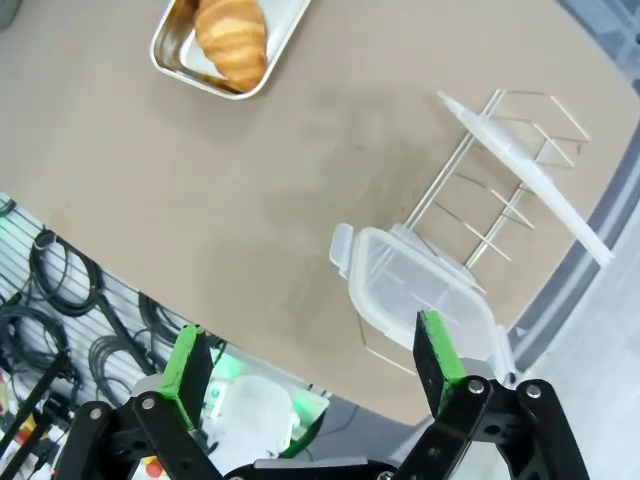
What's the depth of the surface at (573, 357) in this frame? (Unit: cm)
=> 120.6 cm, roughly.
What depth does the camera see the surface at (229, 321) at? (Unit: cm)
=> I'd estimate 44.6 cm.
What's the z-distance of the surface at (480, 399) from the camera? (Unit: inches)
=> 3.3 in or so.
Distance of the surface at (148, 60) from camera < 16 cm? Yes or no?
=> No.
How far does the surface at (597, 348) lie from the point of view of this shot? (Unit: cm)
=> About 110.6 cm.
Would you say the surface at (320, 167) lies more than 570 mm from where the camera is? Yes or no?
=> No.
